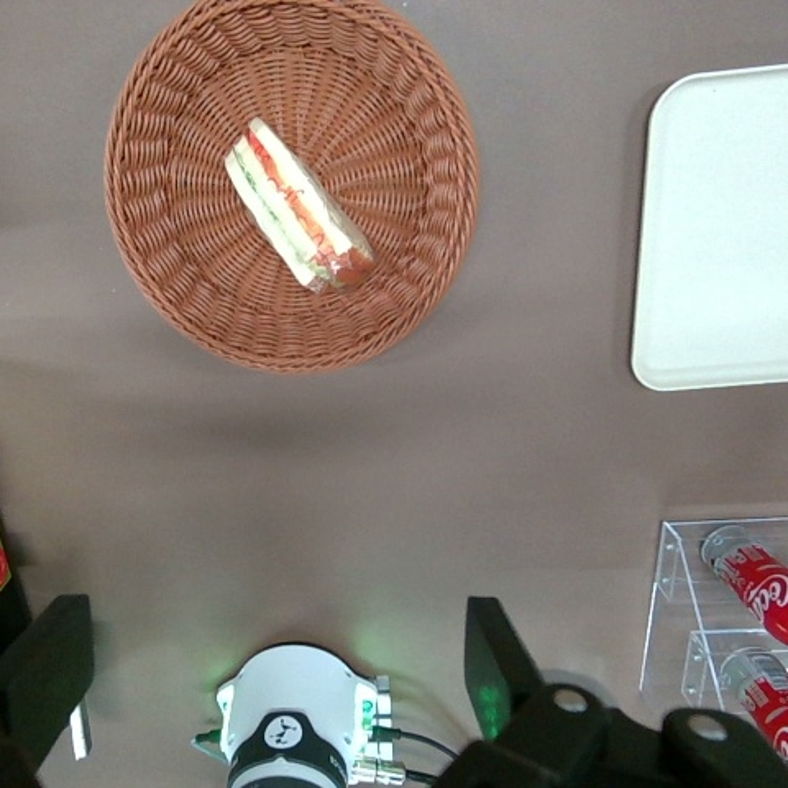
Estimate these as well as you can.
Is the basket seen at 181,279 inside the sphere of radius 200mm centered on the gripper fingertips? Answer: No.
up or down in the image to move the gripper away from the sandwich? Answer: down
